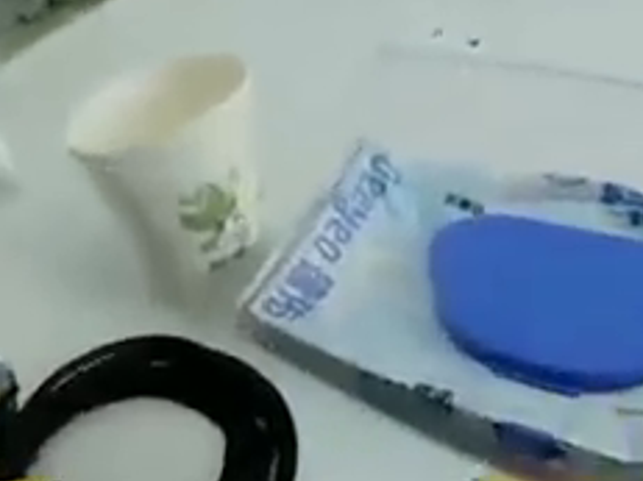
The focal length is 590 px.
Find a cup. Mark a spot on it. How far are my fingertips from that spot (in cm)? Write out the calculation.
Where the fingertips would meet: at (298, 462), depth ≈ 12.8 cm
Cup: at (171, 179), depth ≈ 19.8 cm
Ahead = object depth − fingertip depth = 19.8 − 12.8 = 7.0 cm
Right of the fingertips ≈ -3.8 cm
Down from the fingertips ≈ -7.0 cm
Total distance = √(ahead² + right² + down²) = √(7.0² + (-3.8)² + (-7.0)²) = 10.6 cm
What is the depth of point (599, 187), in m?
0.219
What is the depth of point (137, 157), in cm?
19.0
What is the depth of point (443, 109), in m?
0.313
